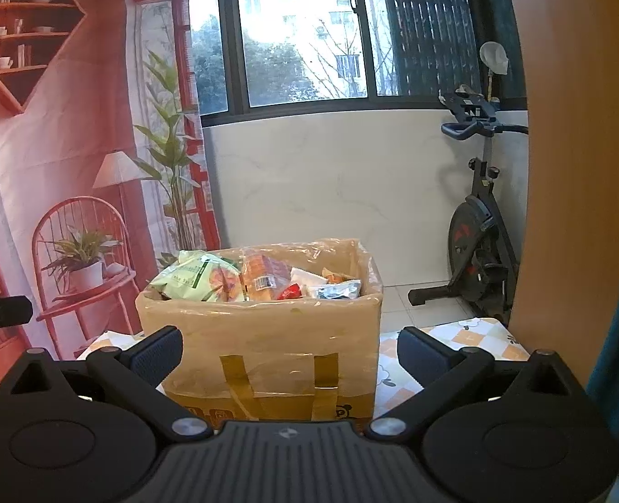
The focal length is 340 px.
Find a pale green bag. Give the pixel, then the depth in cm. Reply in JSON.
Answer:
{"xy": [200, 278], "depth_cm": 42.0}

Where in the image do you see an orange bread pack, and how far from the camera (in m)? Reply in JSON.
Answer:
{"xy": [262, 278], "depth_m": 0.437}

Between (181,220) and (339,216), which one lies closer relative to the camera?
(181,220)

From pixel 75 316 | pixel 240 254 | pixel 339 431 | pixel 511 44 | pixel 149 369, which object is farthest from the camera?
pixel 511 44

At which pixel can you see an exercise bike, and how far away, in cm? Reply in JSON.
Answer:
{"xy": [482, 239], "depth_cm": 127.9}

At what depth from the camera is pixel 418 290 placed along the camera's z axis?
1687mm

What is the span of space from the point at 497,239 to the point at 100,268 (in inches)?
59.92

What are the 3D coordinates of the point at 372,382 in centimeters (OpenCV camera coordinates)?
(8.0, 16.1, 39.3)

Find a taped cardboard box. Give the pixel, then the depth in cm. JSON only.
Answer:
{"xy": [264, 331], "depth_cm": 36.8}

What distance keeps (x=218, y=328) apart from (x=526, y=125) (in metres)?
1.473

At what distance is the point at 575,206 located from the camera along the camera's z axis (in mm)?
421

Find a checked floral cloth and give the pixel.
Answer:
[473, 340]

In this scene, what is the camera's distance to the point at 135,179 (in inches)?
45.48

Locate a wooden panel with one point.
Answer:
[572, 148]

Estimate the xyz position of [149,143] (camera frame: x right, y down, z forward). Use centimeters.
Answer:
(-62.7, -42.9, 119.0)

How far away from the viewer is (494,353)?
0.530 metres

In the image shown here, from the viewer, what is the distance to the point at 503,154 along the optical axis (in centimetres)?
143.8

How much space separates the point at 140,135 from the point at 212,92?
72.2cm

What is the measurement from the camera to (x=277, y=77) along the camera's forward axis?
1.668m

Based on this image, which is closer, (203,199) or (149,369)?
(149,369)

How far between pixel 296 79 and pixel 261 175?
0.572 m

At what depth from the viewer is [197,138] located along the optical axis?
4.649 feet

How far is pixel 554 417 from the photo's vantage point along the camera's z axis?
0.166ft
